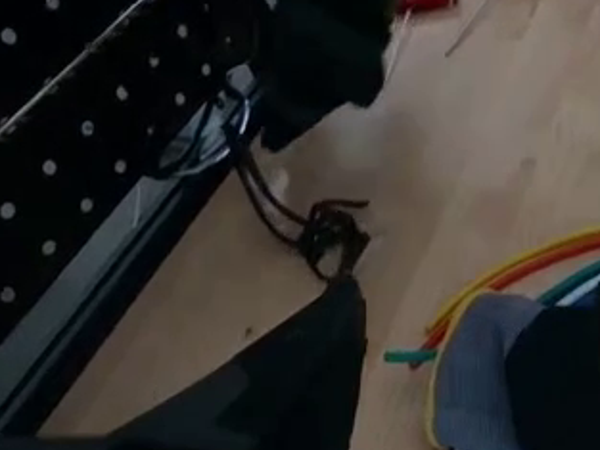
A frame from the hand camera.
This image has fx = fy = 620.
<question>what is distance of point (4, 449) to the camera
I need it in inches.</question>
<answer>1.6</answer>
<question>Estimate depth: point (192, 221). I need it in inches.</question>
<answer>17.3</answer>
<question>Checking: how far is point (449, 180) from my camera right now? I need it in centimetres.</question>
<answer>37.3</answer>
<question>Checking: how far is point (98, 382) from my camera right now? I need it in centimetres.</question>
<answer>37.9</answer>
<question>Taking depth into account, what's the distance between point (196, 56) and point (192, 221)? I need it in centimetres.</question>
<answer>11.3</answer>
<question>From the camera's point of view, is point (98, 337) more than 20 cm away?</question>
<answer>Yes</answer>
